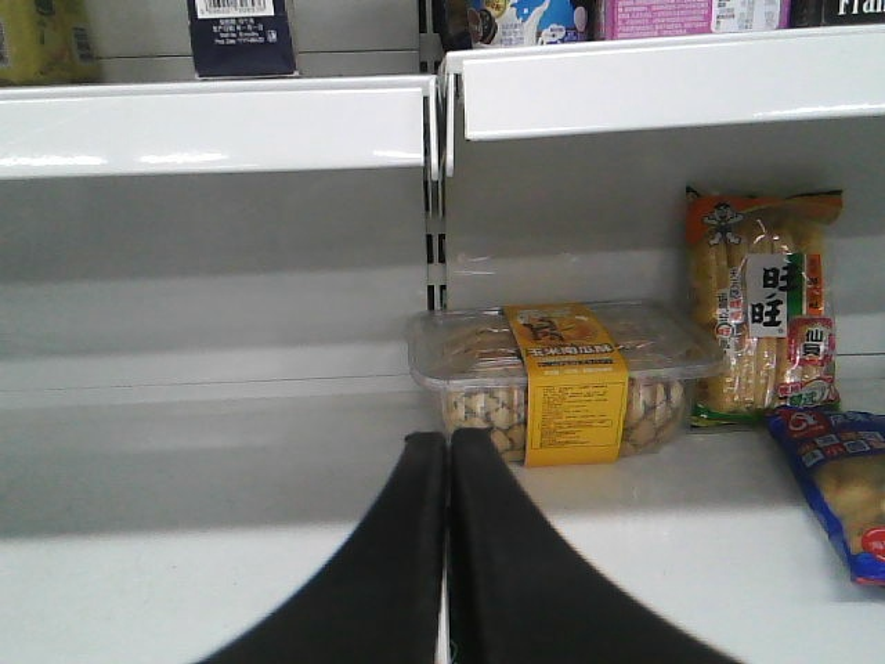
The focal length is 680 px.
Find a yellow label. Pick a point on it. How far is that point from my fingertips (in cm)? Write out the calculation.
Where the fingertips would meet: pixel (442, 480), depth ~ 12.0 cm
Yellow label: pixel (575, 367), depth ~ 49.2 cm
Ahead = object depth - fingertip depth = 49.2 - 12.0 = 37.2 cm
Right of the fingertips ~ 9.7 cm
Down from the fingertips ~ 1.1 cm
Straight-line distance = sqrt(ahead**2 + right**2 + down**2) = sqrt(37.2**2 + 9.7**2 + 1.1**2) = 38.5 cm
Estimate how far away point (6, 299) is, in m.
0.64
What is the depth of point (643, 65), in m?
0.23
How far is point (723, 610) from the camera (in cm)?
39.3
